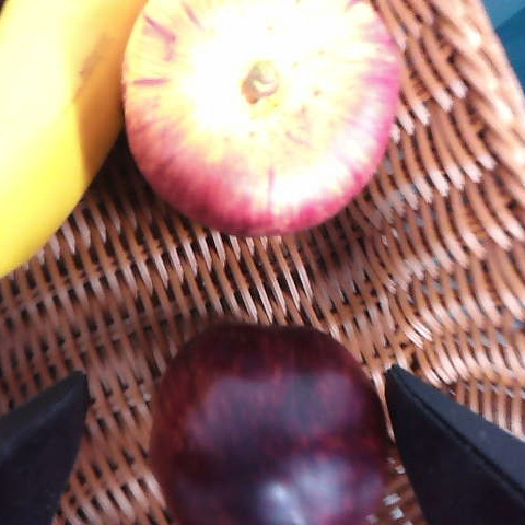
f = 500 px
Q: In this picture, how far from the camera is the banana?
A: 10.8 cm
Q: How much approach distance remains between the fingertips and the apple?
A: 1.3 cm
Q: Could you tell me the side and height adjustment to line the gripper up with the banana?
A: left 5.3 cm; up 5.5 cm
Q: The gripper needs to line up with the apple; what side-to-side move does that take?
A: right 0.4 cm
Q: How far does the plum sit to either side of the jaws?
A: right 0.5 cm
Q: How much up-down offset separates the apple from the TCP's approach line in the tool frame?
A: up 6.4 cm
